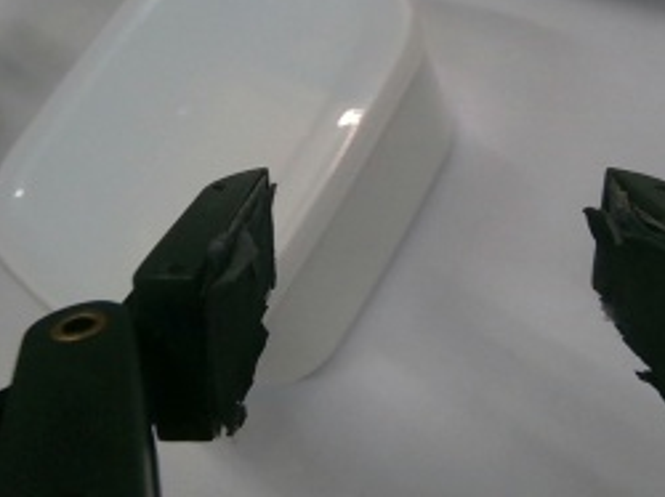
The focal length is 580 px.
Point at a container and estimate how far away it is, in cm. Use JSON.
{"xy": [227, 112], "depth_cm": 15.5}
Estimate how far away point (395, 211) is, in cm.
19.3
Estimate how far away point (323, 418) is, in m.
0.176
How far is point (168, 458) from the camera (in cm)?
18.8
